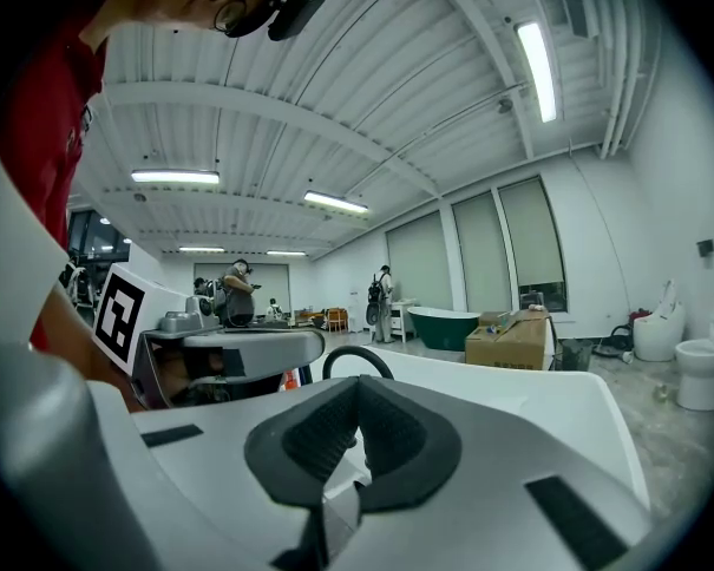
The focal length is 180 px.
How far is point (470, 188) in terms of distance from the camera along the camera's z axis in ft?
9.145

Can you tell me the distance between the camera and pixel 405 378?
0.873 metres

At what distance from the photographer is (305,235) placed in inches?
201.09

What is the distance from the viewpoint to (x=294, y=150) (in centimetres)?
202.9

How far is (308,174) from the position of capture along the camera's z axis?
257.3 centimetres

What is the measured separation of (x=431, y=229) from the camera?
359.8 cm

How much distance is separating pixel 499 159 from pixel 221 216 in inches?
217.86

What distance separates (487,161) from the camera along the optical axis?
2.206 metres

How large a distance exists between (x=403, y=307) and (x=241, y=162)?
3735 millimetres

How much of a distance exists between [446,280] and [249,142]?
12.991ft

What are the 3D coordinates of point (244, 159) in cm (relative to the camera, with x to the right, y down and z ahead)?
(-157.7, -176.4, 196.6)

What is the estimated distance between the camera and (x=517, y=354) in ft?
3.849

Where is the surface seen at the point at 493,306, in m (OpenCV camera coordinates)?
(2.405, 0.360, 2.661)

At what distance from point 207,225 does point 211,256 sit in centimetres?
164.8

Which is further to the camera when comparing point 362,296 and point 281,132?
point 362,296

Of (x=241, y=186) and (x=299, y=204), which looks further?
(x=299, y=204)

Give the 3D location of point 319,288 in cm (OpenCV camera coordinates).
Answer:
(-122.9, 9.5, 573.2)

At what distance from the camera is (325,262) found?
5.654m

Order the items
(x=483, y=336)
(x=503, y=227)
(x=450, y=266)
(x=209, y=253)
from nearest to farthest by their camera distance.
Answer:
(x=483, y=336), (x=503, y=227), (x=450, y=266), (x=209, y=253)

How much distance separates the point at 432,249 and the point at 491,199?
4.986 ft

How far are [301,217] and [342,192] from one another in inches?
51.30

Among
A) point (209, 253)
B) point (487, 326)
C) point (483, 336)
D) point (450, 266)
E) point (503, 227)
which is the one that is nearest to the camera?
point (483, 336)

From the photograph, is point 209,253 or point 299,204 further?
point 209,253
